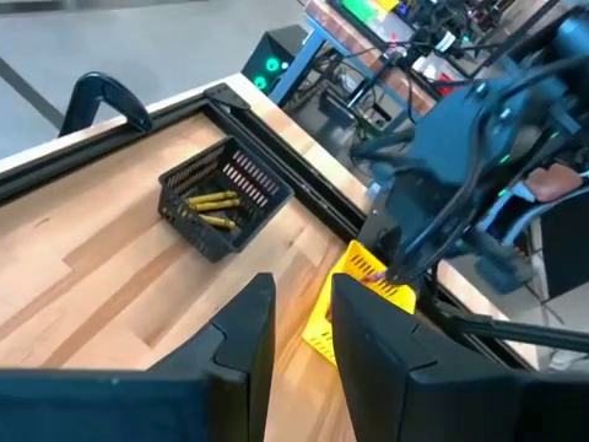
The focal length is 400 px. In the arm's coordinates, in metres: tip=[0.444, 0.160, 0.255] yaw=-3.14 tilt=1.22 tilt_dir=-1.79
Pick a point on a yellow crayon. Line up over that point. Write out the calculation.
Yellow crayon: at (214, 197)
Where the gripper would land: below the picture
Offset right in the picture: about 0.047 m
Offset up in the picture: about 0.314 m
Picture right, in the arm's axes = (cos(yaw), sin(yaw)) = (cos(-3.14), sin(-3.14)) = (-1.000, -0.002)
Picture up, in the arm's axes = (-sin(yaw), cos(yaw)) = (0.002, -1.000)
Move = offset right * picture right + offset up * picture up = 0.047 * (-1.000, -0.002) + 0.314 * (0.002, -1.000) = (-0.046, -0.314) m
Goal = tip + move = (0.444, 0.160) + (-0.046, -0.314) = (0.398, -0.154) m
Distance to move = sqrt((-0.046)^2 + (-0.314)^2) = 0.317 m
Lined up to begin with (within 0.02 m)? 0.317 >= 0.02, so no
